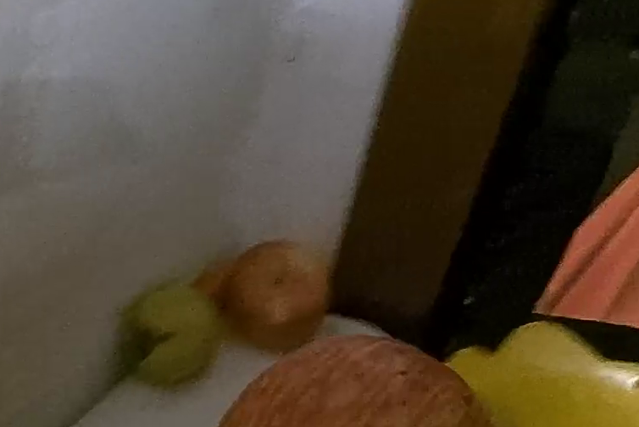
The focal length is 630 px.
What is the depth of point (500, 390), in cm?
28.3
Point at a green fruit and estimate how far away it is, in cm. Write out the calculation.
Pixel: (174, 325)
Edges: (172, 283), (172, 385)
Size in the image = 385 - 283 = 102 px
Physical size: about 5.9 cm
Distance from the camera = focal length * physical size / size in the image = 630 * 5.9 / 102 = 36.4 cm
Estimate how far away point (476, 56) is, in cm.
36.3
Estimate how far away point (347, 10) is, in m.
0.376
